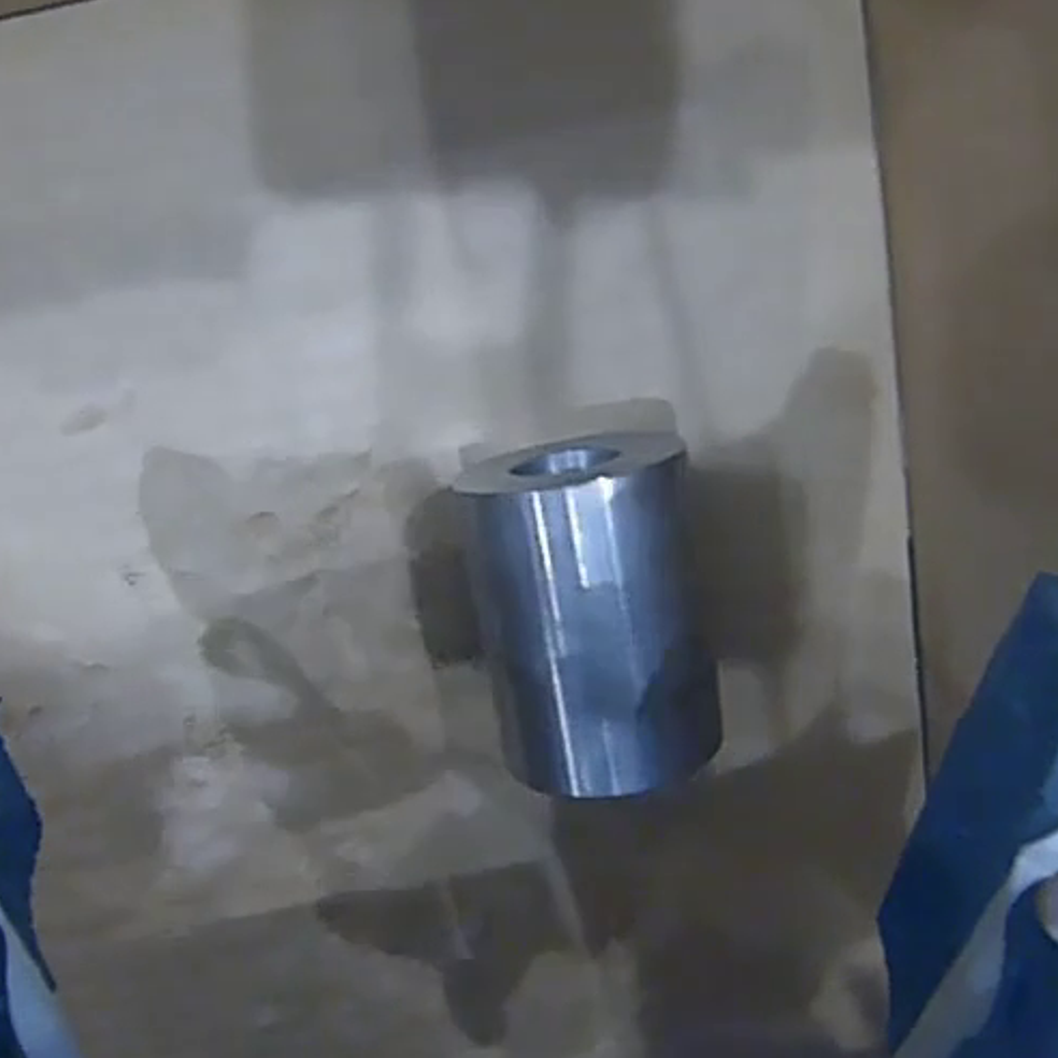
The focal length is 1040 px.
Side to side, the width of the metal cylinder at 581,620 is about 3.4 cm.
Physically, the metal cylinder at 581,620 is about 5.9 cm in length.
